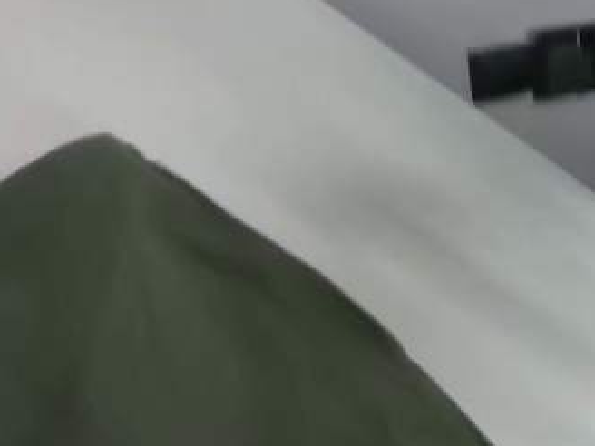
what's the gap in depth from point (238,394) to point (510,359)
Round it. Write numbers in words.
Eighteen centimetres.
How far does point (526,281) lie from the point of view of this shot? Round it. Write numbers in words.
Fifty-seven centimetres.
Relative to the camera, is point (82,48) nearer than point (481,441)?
No.
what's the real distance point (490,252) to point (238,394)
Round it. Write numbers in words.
Twenty-nine centimetres.
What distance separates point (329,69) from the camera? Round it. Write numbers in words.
Sixty-six centimetres.
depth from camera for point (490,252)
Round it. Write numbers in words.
Fifty-seven centimetres.
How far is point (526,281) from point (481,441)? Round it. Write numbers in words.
Twenty centimetres.
